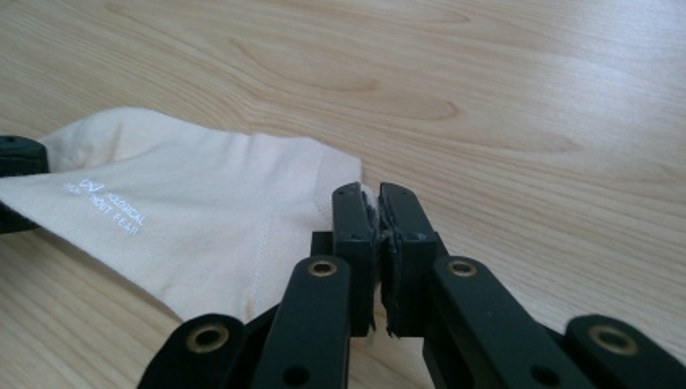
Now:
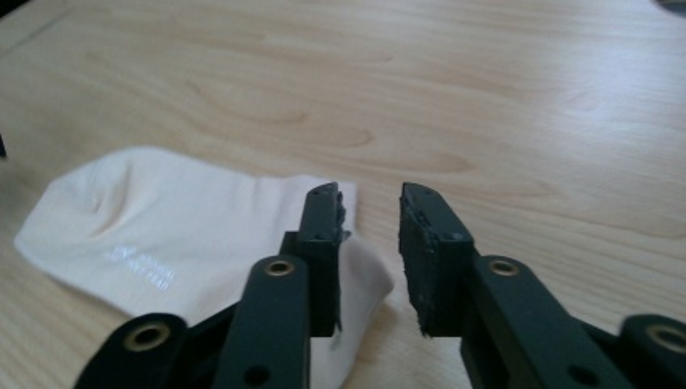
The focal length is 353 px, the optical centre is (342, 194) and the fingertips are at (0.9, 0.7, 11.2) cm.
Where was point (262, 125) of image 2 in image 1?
[327, 93]
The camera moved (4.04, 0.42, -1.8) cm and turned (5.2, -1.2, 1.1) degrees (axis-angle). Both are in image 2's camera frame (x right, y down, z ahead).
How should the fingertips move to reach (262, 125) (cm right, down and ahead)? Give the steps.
Same point in image 1: (327, 93)
Lens distortion: small
Corrected for the turn = (327, 93) rotated by (-5.2, 1.2, -1.1) degrees = (333, 127)
Shift in x = 333 - 262 = 71 px
Pixels from centre = 333 - 342 = -9 px
Depth = (focal length * move right - pixels from centre * move ahead) / shift = (353 * 4.04 - (-9) * (-1.8)) / 71 = (1426.12 - 16.2) / 71 = 1409.92 / 71 = 19.9 cm
Right of the camera = (x - centre x) * depth / focal length = (262 - 342) * 19.9 / 353 = -4.5 cm
Down from the camera = (y - centre y) * depth / focal length = (125 - 194) * 19.9 / 353 = -3.9 cm
From the fingertips = (right, down, depth) - fingertips = (-4.5, -3.9, 19.9) - (0.9, 0.7, 11.2) = (-5.4, -4.6, 8.7) cm
Is that point where the fingertips would close? no
